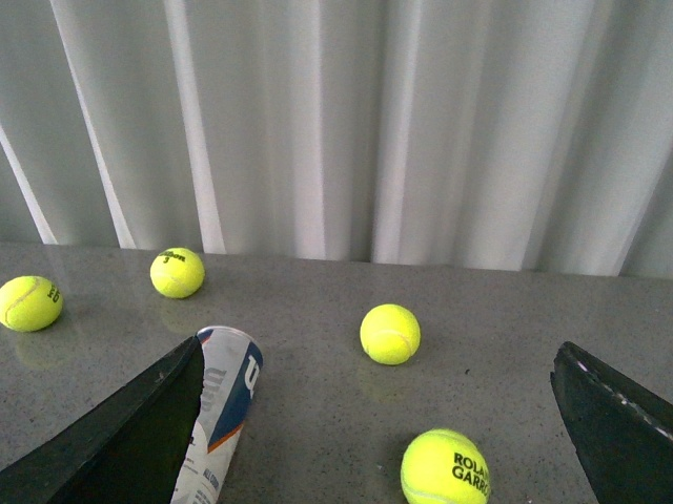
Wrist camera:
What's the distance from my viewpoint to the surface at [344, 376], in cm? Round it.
About 47 centimetres from the camera.
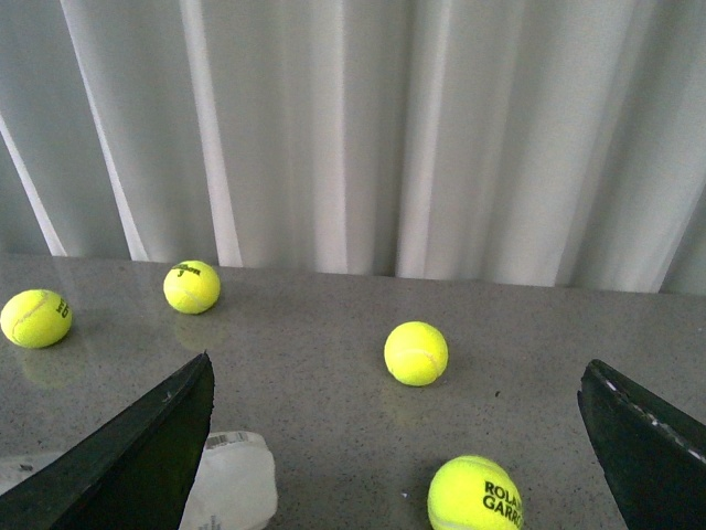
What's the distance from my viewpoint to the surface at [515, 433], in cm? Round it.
About 42 centimetres from the camera.
